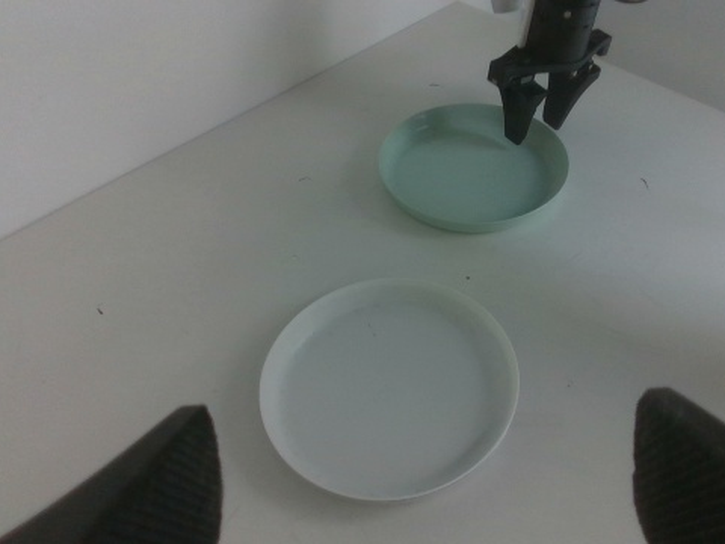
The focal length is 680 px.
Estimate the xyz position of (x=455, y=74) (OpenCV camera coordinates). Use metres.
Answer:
(0.113, -0.241, 0.830)

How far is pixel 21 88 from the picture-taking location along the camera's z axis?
0.585m

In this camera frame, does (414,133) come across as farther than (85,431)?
Yes

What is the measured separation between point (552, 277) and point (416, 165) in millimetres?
201

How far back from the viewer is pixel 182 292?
0.607 metres

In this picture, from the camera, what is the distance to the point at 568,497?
17.57 inches

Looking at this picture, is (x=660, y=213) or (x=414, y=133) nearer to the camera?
(x=660, y=213)

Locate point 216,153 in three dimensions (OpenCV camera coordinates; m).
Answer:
(-0.154, -0.126, 0.742)

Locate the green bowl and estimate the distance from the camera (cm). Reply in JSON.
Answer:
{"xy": [473, 166], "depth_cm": 70.4}

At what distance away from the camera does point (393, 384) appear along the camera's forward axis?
0.518 m

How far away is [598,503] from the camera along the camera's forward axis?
441 millimetres

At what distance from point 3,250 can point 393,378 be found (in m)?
0.390

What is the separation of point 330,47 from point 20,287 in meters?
0.416

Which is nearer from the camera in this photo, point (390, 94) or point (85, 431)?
point (85, 431)

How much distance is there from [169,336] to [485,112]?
40.1 centimetres

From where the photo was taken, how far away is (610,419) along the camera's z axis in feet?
1.587

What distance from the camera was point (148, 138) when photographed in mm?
687

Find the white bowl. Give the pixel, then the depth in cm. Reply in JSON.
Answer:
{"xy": [385, 389], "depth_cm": 51.5}

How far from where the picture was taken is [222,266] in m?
0.626
